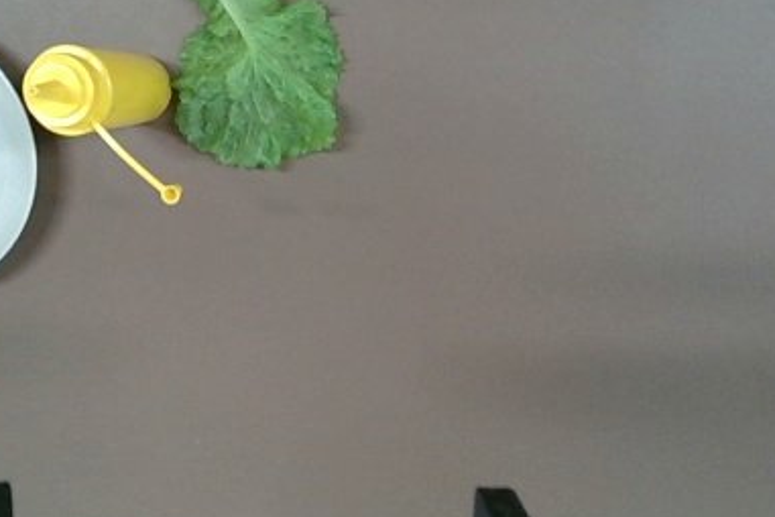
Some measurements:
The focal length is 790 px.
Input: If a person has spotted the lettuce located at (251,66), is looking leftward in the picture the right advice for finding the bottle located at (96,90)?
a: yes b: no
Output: a
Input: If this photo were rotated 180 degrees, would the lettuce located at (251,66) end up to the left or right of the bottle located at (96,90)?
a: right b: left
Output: b
